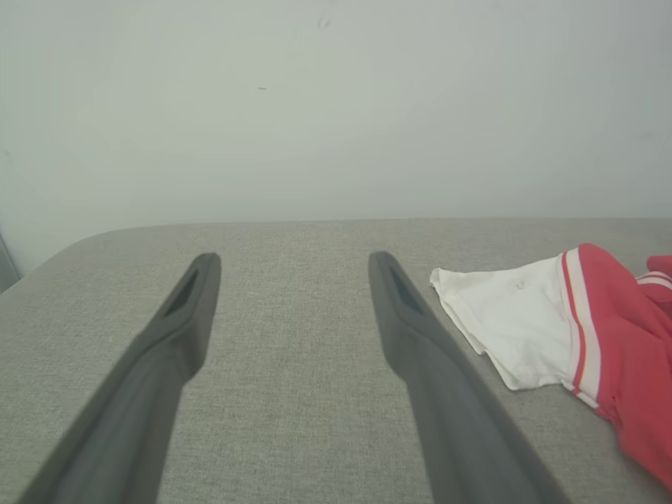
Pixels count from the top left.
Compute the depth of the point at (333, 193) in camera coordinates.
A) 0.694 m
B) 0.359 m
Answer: A
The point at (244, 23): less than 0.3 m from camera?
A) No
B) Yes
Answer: A
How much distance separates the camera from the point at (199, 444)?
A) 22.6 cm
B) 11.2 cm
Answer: A
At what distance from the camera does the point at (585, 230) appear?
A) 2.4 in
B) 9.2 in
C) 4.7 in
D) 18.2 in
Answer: D
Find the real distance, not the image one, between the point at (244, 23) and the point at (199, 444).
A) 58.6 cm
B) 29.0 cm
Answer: A
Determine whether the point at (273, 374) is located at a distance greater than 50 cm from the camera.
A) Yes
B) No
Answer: B
